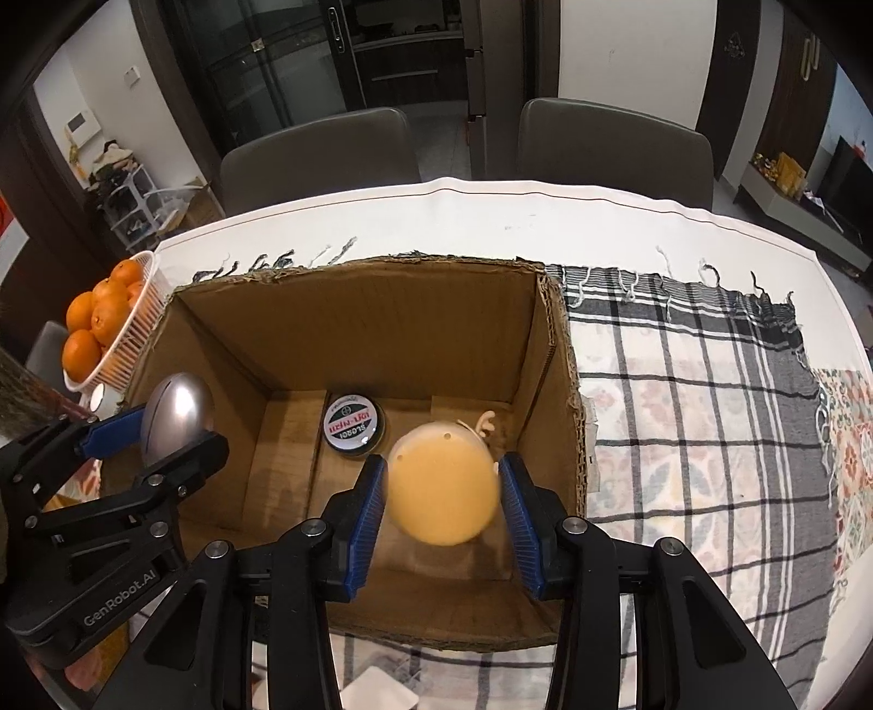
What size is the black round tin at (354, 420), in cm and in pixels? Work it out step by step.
Physical span ≈ 4.7 cm
Opposite edges: (334, 449), (370, 399)
Span in the image = sqrt((370 - 334)^2 + (449 - 399)^2) = 62 px
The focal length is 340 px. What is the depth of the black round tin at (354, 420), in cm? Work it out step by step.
Distance = focal length * physical span / span in the image = 340 * 4.7 / 62 = 25.8 cm
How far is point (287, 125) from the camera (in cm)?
103.7
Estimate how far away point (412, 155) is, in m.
0.415
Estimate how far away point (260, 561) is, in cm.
6.8
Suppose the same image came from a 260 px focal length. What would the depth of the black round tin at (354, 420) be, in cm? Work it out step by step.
Distance = focal length * physical span / span in the image = 260 * 4.7 / 62 = 19.7 cm
